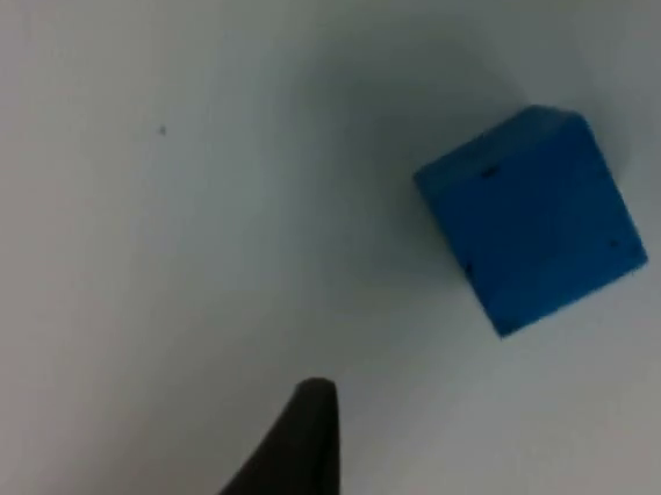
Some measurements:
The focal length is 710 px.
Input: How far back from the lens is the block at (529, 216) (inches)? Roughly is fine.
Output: 8
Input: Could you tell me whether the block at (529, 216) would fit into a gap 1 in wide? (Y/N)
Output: N.
